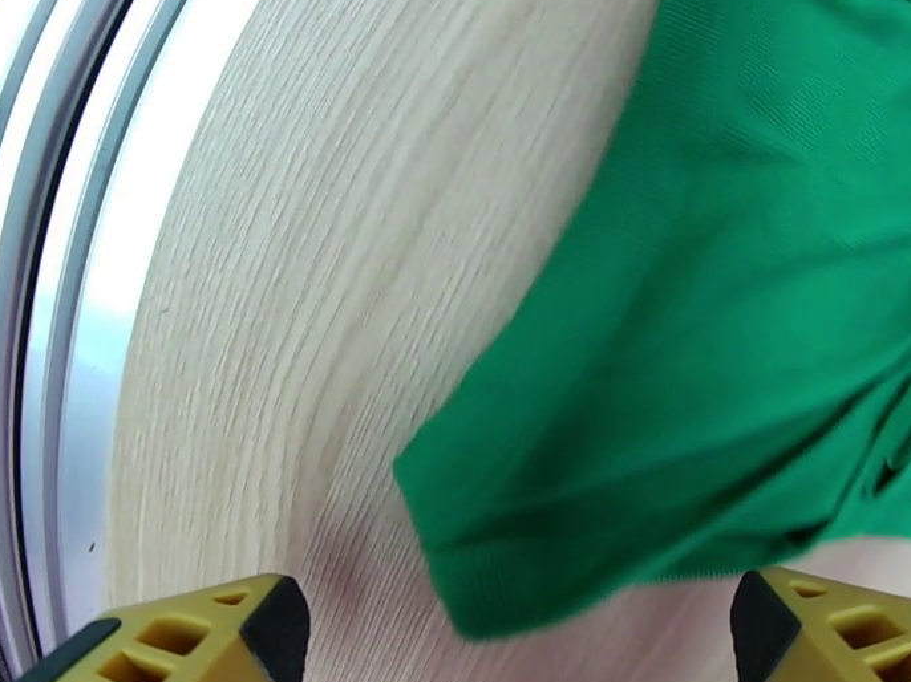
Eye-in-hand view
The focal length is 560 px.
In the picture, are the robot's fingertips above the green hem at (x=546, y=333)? No.
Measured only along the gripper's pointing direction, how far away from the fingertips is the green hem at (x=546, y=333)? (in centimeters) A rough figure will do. Approximately 6 centimeters.
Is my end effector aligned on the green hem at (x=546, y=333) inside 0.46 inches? no
